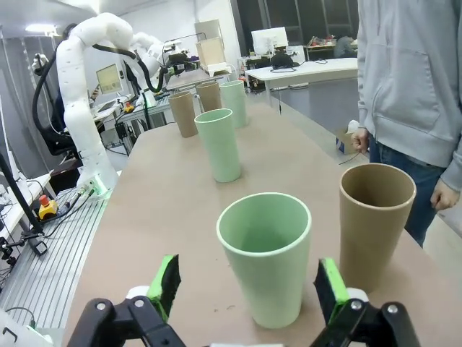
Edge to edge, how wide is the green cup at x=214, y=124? About 70 mm across.
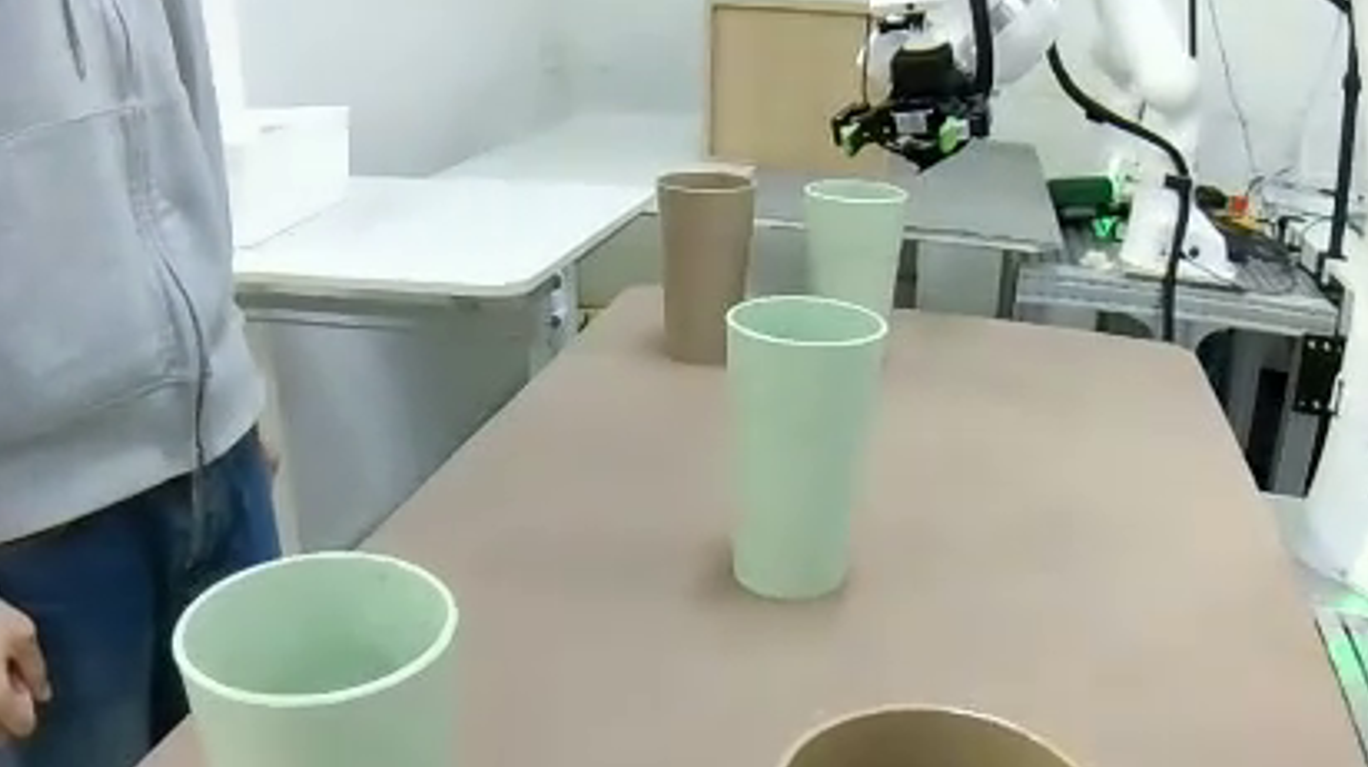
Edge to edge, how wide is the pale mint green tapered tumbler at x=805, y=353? About 72 mm across.
